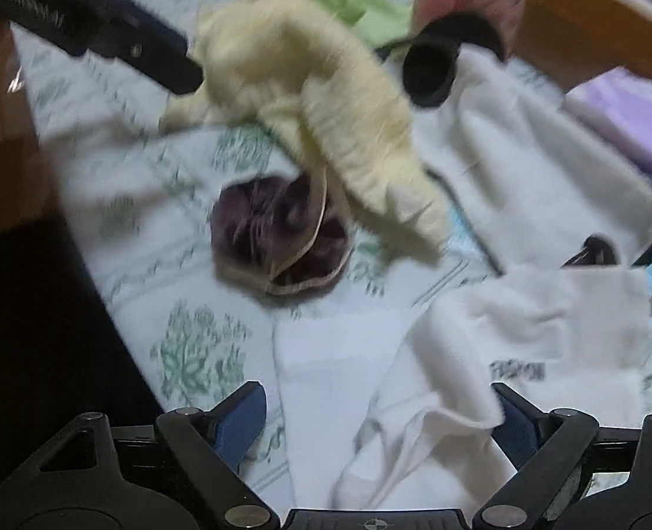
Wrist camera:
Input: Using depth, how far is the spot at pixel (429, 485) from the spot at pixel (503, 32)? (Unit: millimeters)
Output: 298 mm
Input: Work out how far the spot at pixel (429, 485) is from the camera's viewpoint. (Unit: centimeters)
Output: 14.0 cm
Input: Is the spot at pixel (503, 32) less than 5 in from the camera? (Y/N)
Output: N
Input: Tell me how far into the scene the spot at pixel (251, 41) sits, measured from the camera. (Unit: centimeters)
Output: 24.0 cm
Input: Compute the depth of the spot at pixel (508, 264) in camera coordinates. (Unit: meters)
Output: 0.195 m
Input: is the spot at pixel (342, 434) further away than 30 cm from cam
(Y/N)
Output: N
